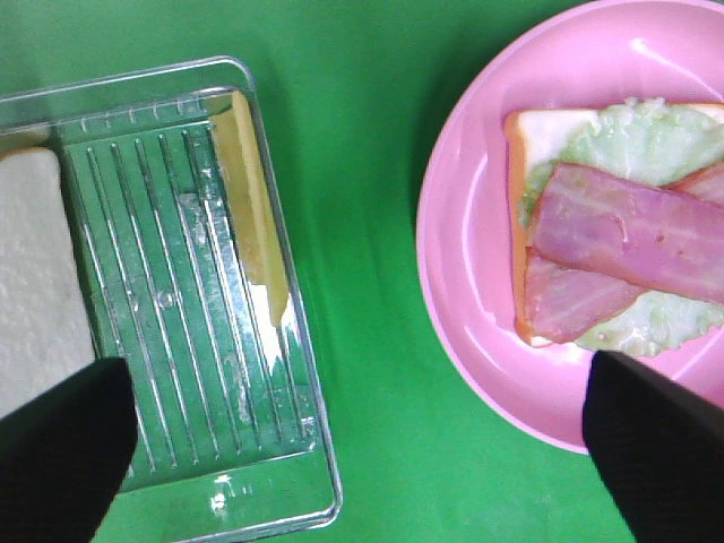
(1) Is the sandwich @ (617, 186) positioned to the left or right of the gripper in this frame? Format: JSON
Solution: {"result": "right"}
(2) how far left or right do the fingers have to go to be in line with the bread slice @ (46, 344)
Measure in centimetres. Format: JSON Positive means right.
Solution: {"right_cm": -12.7}
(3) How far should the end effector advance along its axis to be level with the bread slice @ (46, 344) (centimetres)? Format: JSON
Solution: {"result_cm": 10.2}
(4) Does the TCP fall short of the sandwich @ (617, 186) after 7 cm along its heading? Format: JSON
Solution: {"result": true}
